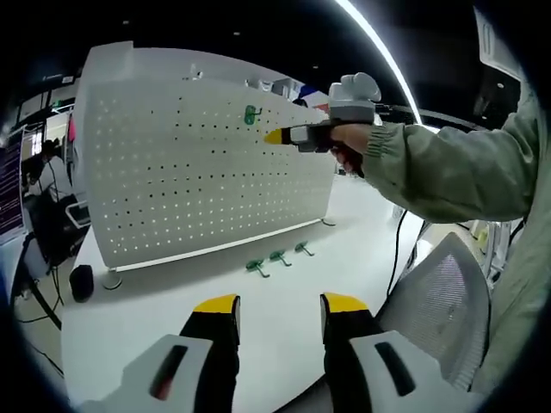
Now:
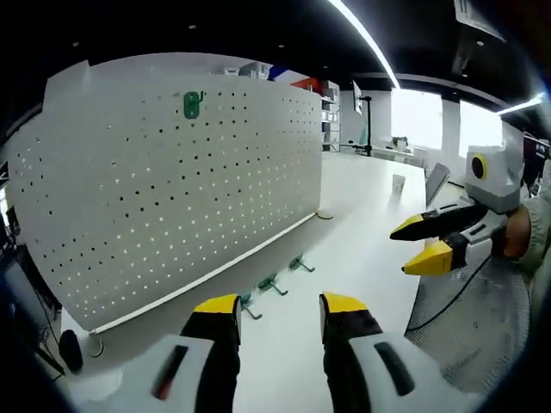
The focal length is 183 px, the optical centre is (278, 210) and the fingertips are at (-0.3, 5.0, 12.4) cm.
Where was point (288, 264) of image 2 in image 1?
[294, 247]
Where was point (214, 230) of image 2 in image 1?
[235, 210]
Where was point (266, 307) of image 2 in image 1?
[273, 272]
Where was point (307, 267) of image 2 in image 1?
[309, 252]
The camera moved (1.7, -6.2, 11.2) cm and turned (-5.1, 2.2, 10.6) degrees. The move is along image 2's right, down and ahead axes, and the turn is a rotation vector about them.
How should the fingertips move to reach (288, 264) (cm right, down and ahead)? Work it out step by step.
Match in image 1: (294, 247)
Lens distortion: small
Corrected for the turn = (294, 247) rotated by (5.1, -2.2, -10.6) degrees = (292, 227)
Disparity in y = 227 − 264 = -37 px
Pixels from centre = 227 − 210 = 17 px
Depth = (focal length × move down − pixels from centre × move ahead) / disparity = (183 × (-6.2) − 17 × 11.2) / (-37) = (-1134.6 − 190.4) / (-37) = -1325 / (-37) = 35.8 cm
Right of the camera ≈ 2.1 cm
Down from the camera ≈ 11.0 cm
Offset = (right, down, depth) − fingertips = (2.1, 11.0, 35.8) − (-0.3, 5.0, 12.4) = (2.4, 6.0, 23.4) cm
Between the fingers? no
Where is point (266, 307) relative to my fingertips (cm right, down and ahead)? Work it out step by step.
Match in image 1: (273, 272)
Lens distortion: too large to triangulate
Depth by eye ≈ 26.8 cm
Right of the camera ≈ -2.0 cm
Down from the camera ≈ 15.9 cm
Offset = (right, down, depth) − fingertips = (-2.0, 15.9, 26.8) − (-0.3, 5.0, 12.4) = (-1.7, 10.9, 14.4) cm
Between the fingers? no
